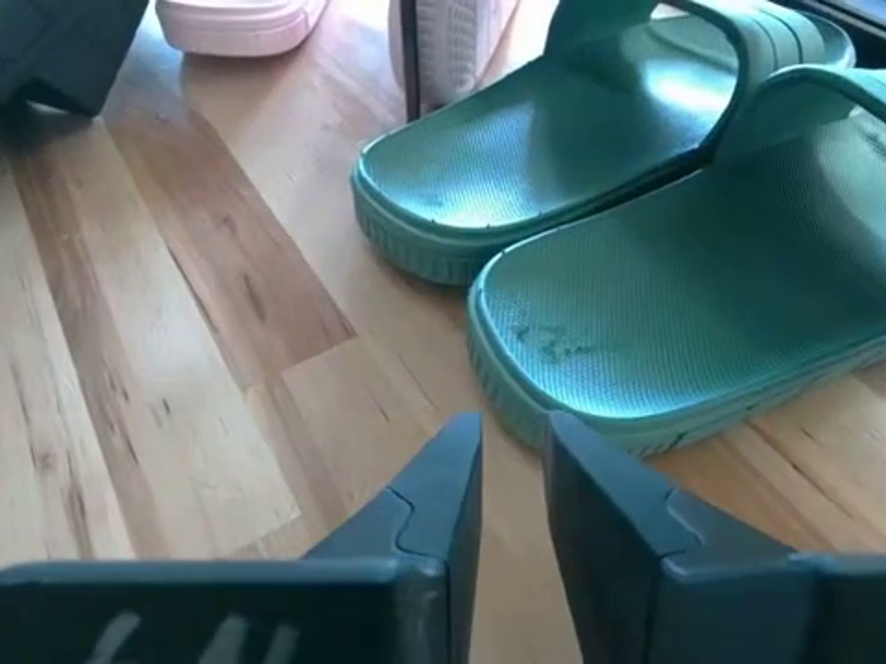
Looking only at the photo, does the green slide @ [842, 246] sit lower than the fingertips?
no
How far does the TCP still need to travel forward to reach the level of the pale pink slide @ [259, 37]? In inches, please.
9.9
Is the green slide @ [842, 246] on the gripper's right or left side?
right
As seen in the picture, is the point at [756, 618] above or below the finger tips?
below
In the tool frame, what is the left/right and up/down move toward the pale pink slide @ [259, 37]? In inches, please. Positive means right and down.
[-4.6, -3.6]
